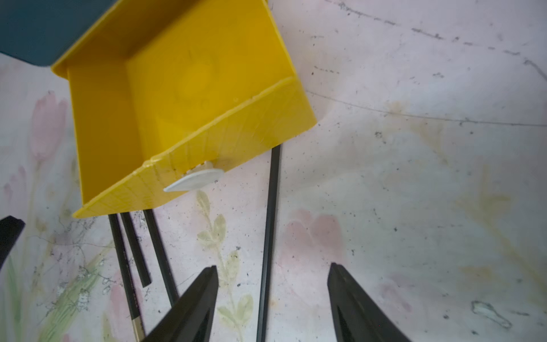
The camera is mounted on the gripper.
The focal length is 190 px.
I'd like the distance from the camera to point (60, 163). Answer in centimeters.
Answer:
Roughly 29 centimeters.
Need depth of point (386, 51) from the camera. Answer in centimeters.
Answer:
Roughly 14 centimeters.
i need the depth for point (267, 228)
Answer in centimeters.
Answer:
Roughly 16 centimeters.
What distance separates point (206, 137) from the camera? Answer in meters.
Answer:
Roughly 0.10 meters.
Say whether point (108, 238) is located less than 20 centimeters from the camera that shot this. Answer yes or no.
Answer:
No.
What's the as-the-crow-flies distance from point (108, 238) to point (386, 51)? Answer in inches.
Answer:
Roughly 13 inches.
